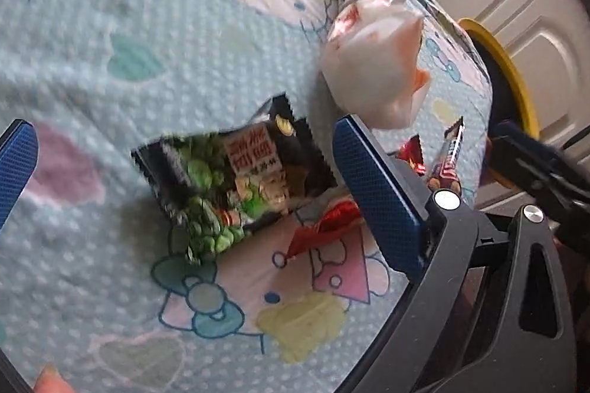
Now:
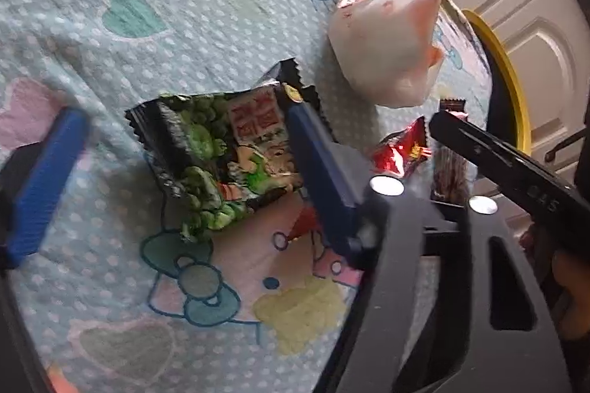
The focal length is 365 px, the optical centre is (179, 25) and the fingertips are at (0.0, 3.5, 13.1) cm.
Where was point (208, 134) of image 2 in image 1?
[207, 167]
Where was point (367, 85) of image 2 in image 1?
[359, 111]
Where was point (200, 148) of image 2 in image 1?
[200, 181]
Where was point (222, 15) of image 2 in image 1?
[217, 55]
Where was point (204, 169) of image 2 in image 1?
[204, 198]
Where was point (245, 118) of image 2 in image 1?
[240, 152]
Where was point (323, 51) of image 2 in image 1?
[316, 81]
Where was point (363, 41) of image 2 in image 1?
[352, 70]
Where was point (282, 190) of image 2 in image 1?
[278, 214]
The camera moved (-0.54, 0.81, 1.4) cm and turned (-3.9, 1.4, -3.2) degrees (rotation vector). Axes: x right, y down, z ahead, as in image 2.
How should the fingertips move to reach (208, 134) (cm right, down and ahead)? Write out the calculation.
In image 1: (207, 167)
Lens distortion: small
Without the rotation = (207, 167) rotated by (3.9, -1.4, 3.2) degrees = (190, 140)
Disparity in x = 190 − 208 = -18 px
Pixels from centre = 190 − 179 = 11 px
Depth = (focal length × move right − pixels from centre × move ahead) ÷ disparity = (365 × (-0.54) − 11 × 1.4) ÷ (-18) = (-197.1 − 15.4) ÷ (-18) = -212.5 ÷ (-18) = 11.8 cm
Right of the camera ≈ 1.0 cm
Down from the camera ≈ 3.7 cm
From the fingertips = (right, down, depth) − fingertips = (1.0, 3.7, 11.8) − (0.0, 3.5, 13.1) = (1.0, 0.2, -1.3) cm
Is that point where the fingertips would close? yes
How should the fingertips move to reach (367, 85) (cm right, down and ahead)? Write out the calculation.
In image 1: (359, 111)
Lens distortion: large, but it has little effect on this depth
Without the rotation = (359, 111) rotated by (3.9, -1.4, 3.2) degrees = (341, 94)
Disparity in x = 341 − 367 = -26 px
Pixels from centre = 341 − 179 = 162 px
Depth = (focal length × move right − pixels from centre × move ahead) ÷ disparity = (365 × (-0.54) − 162 × 1.4) ÷ (-26) = (-197.1 − 226.8) ÷ (-26) = -423.9 ÷ (-26) = 16.3 cm
Right of the camera ≈ 9.4 cm
Down from the camera ≈ 3.0 cm
From the fingertips = (right, down, depth) − fingertips = (9.4, 3.0, 16.3) − (0.0, 3.5, 13.1) = (9.4, -0.5, 3.2) cm
Is that point where the fingertips would close? no
